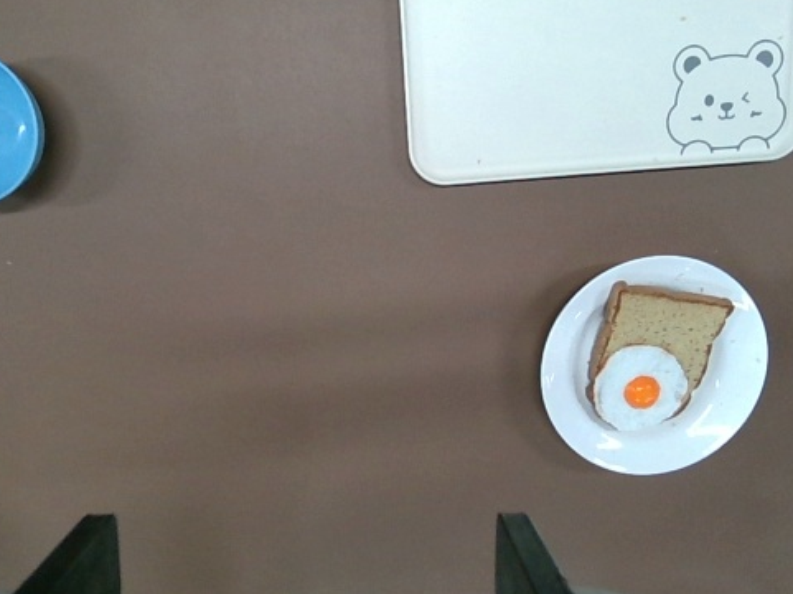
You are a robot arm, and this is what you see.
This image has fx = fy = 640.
Please work out how wide the plate near 724,401 is. Use mm. Leave out the unit.
219
What gripper opening do I need for the fried egg, in mm? Leave out the unit.
91
depth of the fried egg
Use mm. Leave out the unit.
615
